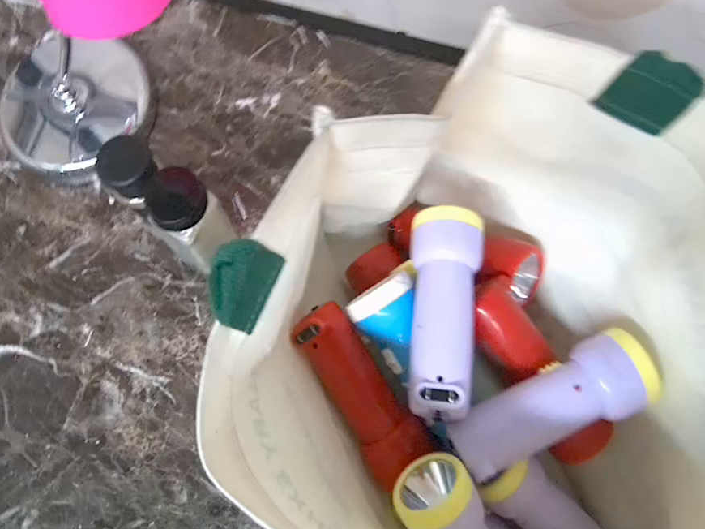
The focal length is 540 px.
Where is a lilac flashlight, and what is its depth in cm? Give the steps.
Position in the image: (449, 229)
Edges: (444, 420), (447, 205)
Size in pixels = √((447 - 444)² + (420 - 205)²) = 215 px
Physical size ≈ 12.4 cm
Depth = focal length · physical size / size in pixels = 540 · 12.4 / 215 = 31.1 cm
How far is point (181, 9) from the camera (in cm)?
56.0
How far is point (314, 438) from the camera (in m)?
0.316
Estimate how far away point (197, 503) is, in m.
0.415
